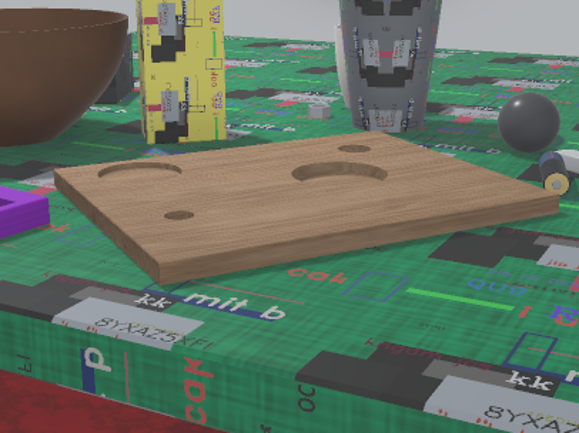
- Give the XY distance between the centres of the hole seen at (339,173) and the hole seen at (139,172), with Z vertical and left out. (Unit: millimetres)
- 113 millimeters
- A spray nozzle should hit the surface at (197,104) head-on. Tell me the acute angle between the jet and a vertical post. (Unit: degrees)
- 90 deg
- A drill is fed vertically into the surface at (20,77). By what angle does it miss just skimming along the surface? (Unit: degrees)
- 22 deg
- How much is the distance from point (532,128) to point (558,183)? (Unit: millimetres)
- 87 millimeters
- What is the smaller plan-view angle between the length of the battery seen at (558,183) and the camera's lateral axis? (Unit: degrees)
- 79 deg
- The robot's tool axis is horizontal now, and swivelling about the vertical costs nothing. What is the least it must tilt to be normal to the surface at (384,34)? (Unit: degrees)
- 6 deg
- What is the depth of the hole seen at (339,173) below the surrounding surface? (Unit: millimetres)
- 7 millimeters
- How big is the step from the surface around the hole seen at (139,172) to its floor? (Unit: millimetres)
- 4 millimeters
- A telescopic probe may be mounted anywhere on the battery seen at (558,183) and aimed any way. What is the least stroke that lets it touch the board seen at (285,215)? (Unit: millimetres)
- 14 millimeters
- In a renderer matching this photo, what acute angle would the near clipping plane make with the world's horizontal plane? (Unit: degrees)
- 73 deg
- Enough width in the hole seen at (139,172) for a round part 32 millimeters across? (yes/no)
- Yes
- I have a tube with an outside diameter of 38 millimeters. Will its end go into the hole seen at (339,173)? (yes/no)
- Yes
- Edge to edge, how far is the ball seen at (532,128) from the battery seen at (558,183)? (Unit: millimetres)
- 35 millimeters
